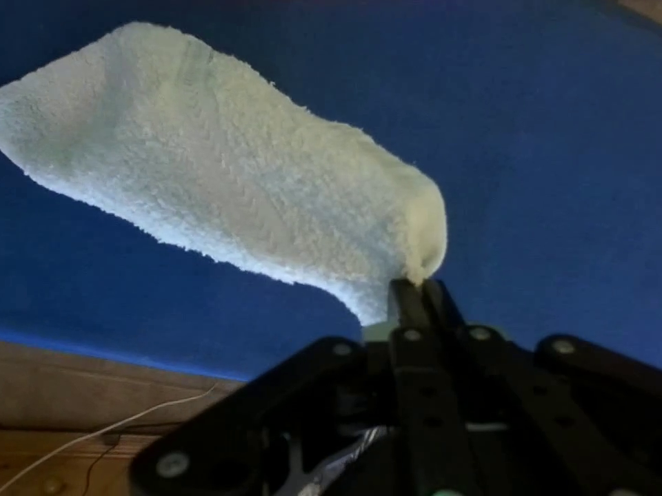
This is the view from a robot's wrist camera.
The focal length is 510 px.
The surface at [623, 255] and the surface at [503, 53]: which one is nearer to the camera? surface at [503, 53]
Depth of the surface at [551, 114] from the viewer, in metres? Number only. 0.363
Estimate how far the surface at [623, 255] lies from the surface at [629, 241] in the physical scene. (Unit: metres) Number only. 0.012
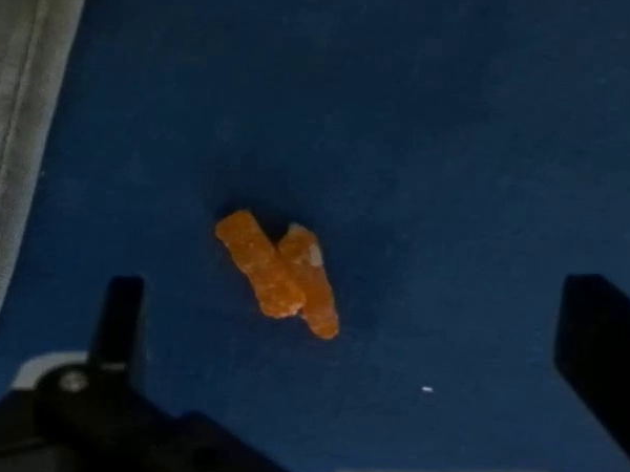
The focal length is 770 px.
Depth of the surface at [446, 360] from the viewer, in metres? Number only. 0.222
Estimate how far the surface at [256, 294] lies from the surface at [111, 12] in the physical scene. (Unit: metres) Number only. 0.080
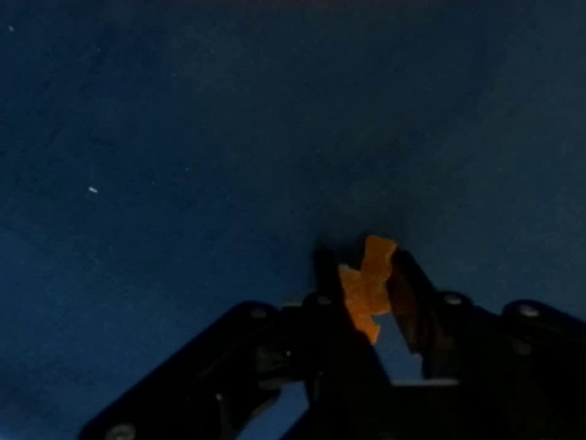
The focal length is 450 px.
Depth of the surface at [336, 41] from the viewer, in metres? Number only. 0.151
Estimate how far the surface at [18, 247] lies from the surface at [336, 41] in the physical scene. (Unit: metres) Number only. 0.132
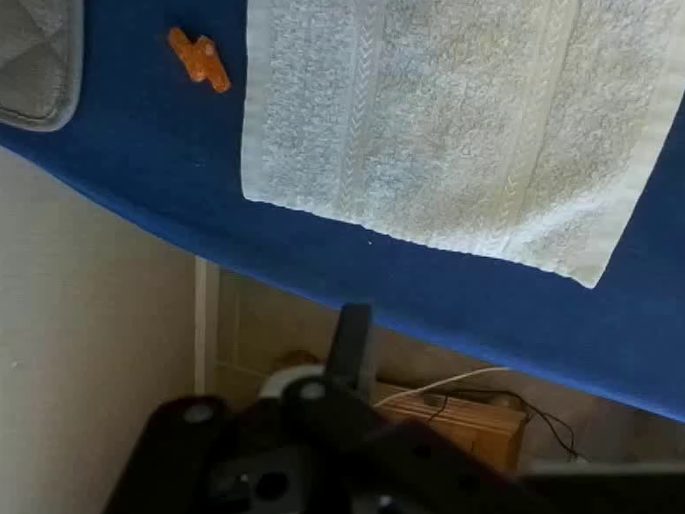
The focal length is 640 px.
Depth of the surface at [582, 297] from the viewer, in metres? Number only. 0.376
Estimate how far the surface at [214, 320] lies from the surface at [43, 499] in the physical scene. (Unit: metres) Number only. 0.565
